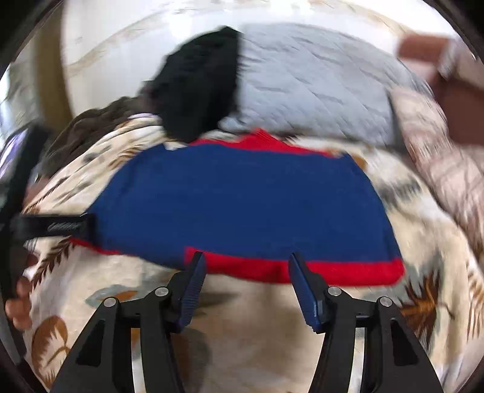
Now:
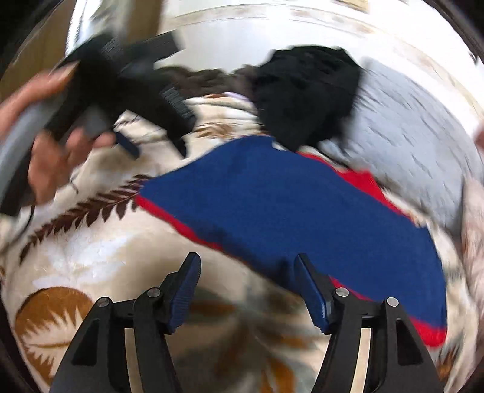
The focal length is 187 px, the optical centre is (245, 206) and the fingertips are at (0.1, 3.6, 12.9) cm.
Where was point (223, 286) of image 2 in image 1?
[128, 279]
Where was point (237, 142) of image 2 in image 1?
[134, 161]
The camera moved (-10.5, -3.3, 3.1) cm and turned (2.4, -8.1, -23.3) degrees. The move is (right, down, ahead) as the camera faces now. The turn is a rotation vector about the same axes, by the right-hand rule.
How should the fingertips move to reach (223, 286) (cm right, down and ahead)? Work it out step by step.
In image 1: (128, 279)
Lens distortion: too large to triangulate
Depth by eye ≈ 14.2 cm
Right of the camera ≈ -1.8 cm
Down from the camera ≈ 6.5 cm
Offset = (right, down, depth) - fingertips = (-1.8, 6.5, 14.2) - (0.1, 3.6, 12.9) = (-1.9, 2.9, 1.3) cm
Would closing now pinch that exact spot? no
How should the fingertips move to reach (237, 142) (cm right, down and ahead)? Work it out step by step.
In image 1: (134, 161)
Lens distortion: too large to triangulate
Depth by eye ≈ 26.5 cm
Right of the camera ≈ -1.3 cm
Down from the camera ≈ -9.5 cm
Offset = (right, down, depth) - fingertips = (-1.3, -9.5, 26.5) - (0.1, 3.6, 12.9) = (-1.4, -13.1, 13.6) cm
Would closing now pinch that exact spot? no
